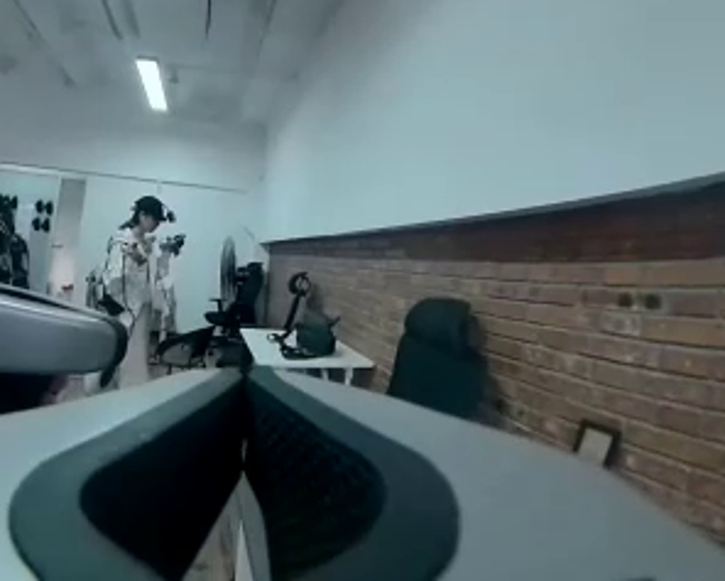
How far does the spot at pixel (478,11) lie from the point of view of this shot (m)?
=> ~1.05 metres
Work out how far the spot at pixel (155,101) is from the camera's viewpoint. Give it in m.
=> ~3.45 metres
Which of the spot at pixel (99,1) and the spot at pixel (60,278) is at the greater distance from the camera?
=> The spot at pixel (60,278)
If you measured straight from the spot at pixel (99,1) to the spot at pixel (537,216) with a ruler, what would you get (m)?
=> ~3.87 metres
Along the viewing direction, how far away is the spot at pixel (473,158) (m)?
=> ~1.18 metres
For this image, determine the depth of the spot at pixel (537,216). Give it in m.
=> ~1.14 metres
